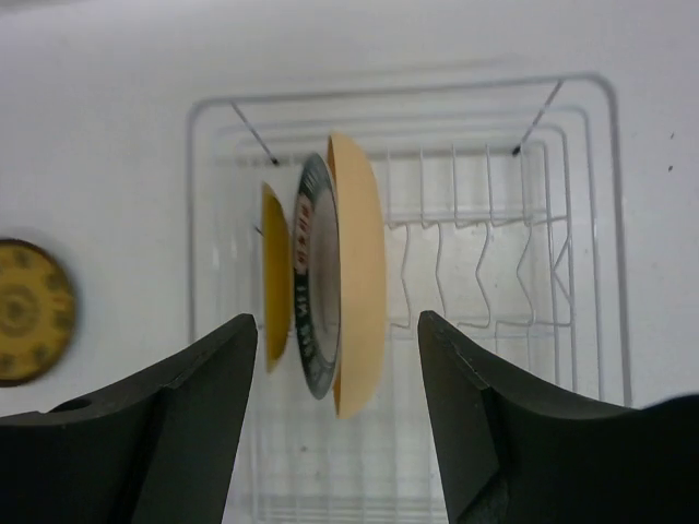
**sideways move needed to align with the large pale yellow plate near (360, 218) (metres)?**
0.011 metres right

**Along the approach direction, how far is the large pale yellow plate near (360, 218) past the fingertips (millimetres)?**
about 86 millimetres

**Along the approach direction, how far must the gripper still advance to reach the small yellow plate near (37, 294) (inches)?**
about 7.1 inches

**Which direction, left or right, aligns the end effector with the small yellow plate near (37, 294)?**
left

